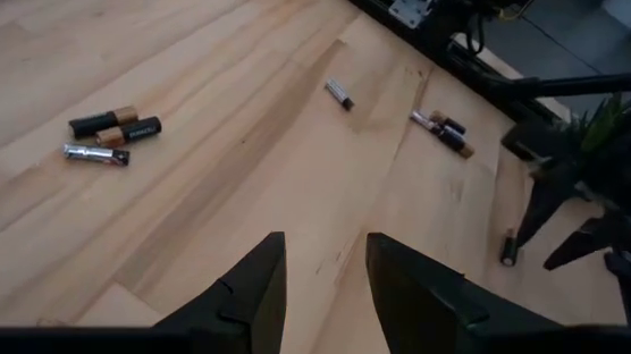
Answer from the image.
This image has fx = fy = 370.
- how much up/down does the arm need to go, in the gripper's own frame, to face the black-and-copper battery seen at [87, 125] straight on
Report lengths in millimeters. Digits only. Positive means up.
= 5
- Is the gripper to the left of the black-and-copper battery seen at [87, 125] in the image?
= no
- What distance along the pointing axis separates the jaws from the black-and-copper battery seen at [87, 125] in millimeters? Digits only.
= 170
